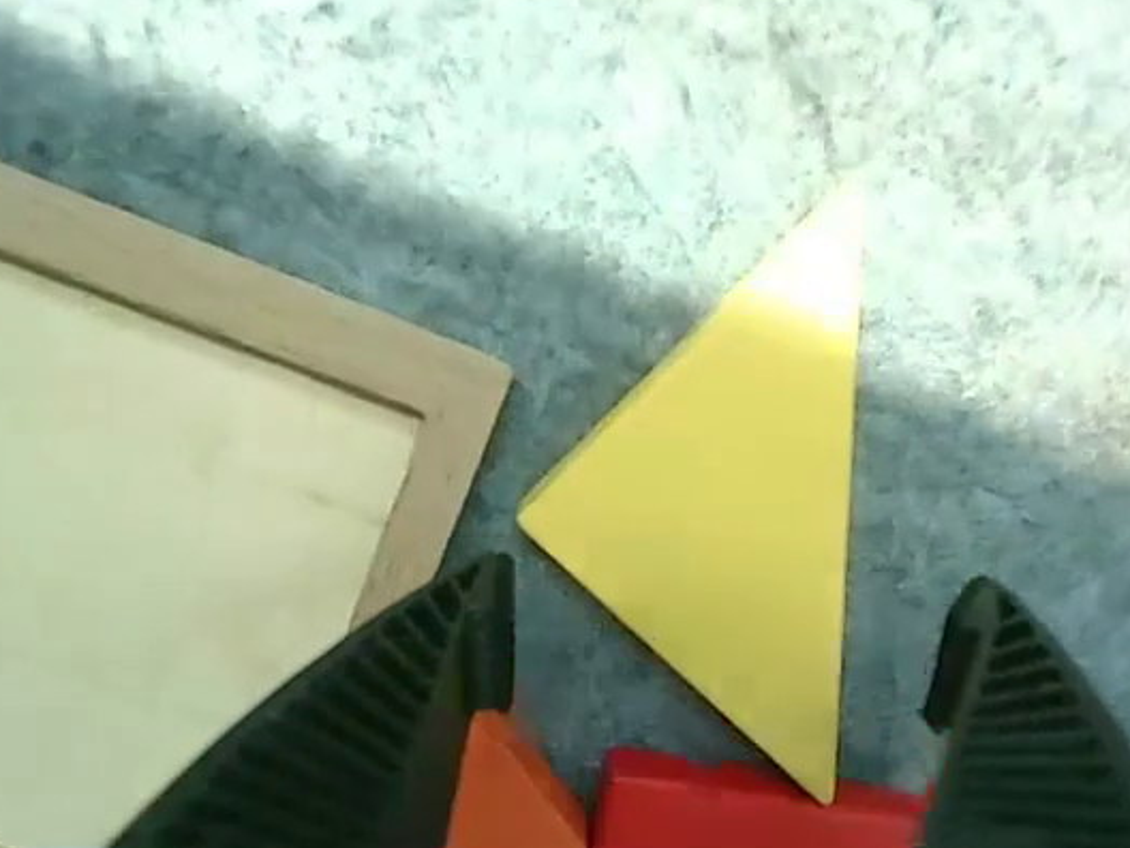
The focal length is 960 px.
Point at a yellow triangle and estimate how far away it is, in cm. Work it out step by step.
Position in the image: (700, 508)
Edges: (542, 481), (847, 497)
Size in pixels = √((847 - 542)² + (497 - 481)²) = 305 px
Physical size ≈ 4.4 cm
Depth = focal length × physical size / size in pixels = 960 × 4.4 / 305 = 13.8 cm
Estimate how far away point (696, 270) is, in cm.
13.8
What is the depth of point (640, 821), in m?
0.150
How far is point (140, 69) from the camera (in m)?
0.131
